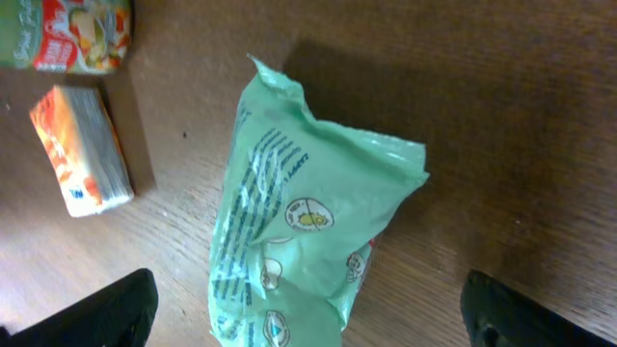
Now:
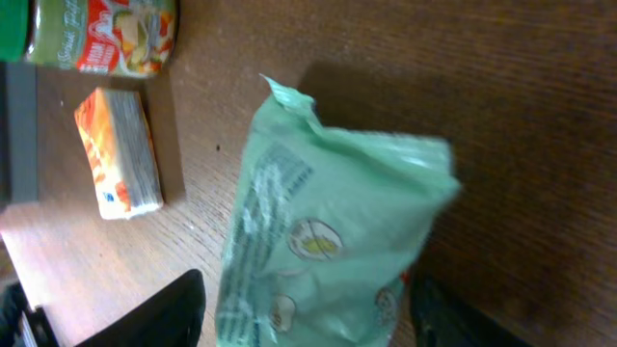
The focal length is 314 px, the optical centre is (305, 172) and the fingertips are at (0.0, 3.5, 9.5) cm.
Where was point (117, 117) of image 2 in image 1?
[78, 113]
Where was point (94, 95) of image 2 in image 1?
[53, 93]
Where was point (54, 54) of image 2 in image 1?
[10, 53]
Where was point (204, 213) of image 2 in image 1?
[176, 198]
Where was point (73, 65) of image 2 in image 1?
[30, 63]
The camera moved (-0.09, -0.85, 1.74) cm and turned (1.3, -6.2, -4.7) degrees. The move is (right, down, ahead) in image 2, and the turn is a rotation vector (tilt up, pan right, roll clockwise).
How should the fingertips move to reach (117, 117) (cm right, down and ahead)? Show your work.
Same point in image 1: (78, 113)
Lens distortion: small
Corrected for the turn = (78, 113) rotated by (-1.3, 6.2, 4.7) degrees = (132, 108)
Shift in x = 132 - 117 = 15 px
Pixels from centre = 132 - 305 = -173 px
Depth = (focal length · move right - pixels from centre · move ahead) / shift = (314 · (-0.09) - (-173) · 1.74) / 15 = (-28.26 - (-301.02)) / 15 = 272.76 / 15 = 18.2 cm
Right of the camera ≈ -11.1 cm
Down from the camera ≈ -3.3 cm
Offset = (right, down, depth) - fingertips = (-11.1, -3.3, 18.2) - (0.0, 3.5, 9.5) = (-11.1, -6.8, 8.7) cm
If I closed now, would that point be between the fingertips? no
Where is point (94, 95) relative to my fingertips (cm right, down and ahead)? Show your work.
Same point in image 1: (53, 93)
Lens distortion: small
Corrected for the turn = (53, 93) rotated by (-1.3, 6.2, 4.7) degrees = (112, 89)
Shift in x = 112 - 94 = 18 px
Pixels from centre = 112 - 305 = -193 px
Depth = (focal length · move right - pixels from centre · move ahead) / shift = (314 · (-0.09) - (-193) · 1.74) / 18 = (-28.26 - (-335.82)) / 18 = 307.56 / 18 = 17.1 cm
Right of the camera = (x - centre x) · depth / focal length = (94 - 305) · 17.1 / 314 = -11.5 cm
Down from the camera = (y - centre y) · depth / focal length = (95 - 172) · 17.1 / 314 = -4.2 cm
Offset = (right, down, depth) - fingertips = (-11.5, -4.2, 17.1) - (0.0, 3.5, 9.5) = (-11.5, -7.7, 7.6) cm
If I closed now, would that point be between the fingertips? no
